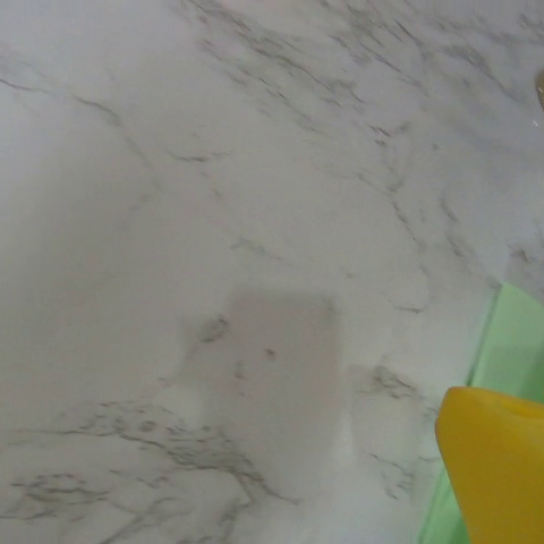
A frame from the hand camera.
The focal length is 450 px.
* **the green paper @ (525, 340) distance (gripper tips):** 23 centimeters
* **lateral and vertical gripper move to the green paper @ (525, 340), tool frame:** right by 17 centimeters, then down by 8 centimeters
